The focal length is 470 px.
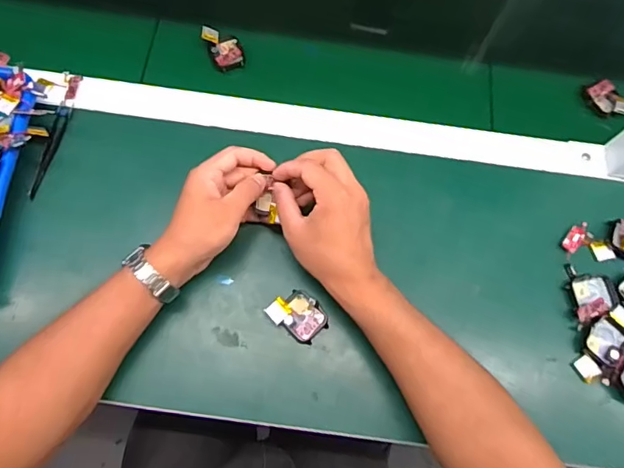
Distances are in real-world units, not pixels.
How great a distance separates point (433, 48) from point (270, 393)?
3.601 ft

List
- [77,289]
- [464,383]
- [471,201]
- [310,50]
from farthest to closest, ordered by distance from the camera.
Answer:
1. [310,50]
2. [471,201]
3. [77,289]
4. [464,383]

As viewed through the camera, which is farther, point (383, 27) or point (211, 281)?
point (383, 27)

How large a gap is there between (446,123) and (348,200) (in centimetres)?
25.3

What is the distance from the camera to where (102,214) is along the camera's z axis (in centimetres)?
48.1

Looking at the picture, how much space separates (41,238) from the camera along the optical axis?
18.45 inches

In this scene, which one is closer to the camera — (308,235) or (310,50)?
(308,235)

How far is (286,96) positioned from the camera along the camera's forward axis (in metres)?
0.593

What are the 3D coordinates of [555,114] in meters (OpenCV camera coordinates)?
(0.292, -0.143, 0.582)

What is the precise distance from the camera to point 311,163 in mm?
421

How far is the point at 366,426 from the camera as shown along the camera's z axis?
42.7cm

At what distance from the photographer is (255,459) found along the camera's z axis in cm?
59.0

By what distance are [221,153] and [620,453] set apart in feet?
1.654

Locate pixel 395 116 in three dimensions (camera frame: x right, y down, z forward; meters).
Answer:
(0.105, -0.149, 0.604)

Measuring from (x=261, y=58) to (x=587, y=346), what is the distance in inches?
18.33

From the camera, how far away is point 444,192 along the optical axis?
1.671 ft

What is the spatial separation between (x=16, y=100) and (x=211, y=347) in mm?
319

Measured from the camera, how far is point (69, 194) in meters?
0.482

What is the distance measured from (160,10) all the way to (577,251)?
43.76 inches

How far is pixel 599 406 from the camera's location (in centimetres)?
46.3

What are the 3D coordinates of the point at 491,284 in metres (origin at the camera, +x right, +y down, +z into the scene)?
(0.179, 0.051, 0.482)

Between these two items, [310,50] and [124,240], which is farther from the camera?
[310,50]

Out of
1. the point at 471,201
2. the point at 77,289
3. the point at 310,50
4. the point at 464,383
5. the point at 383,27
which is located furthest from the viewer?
the point at 383,27
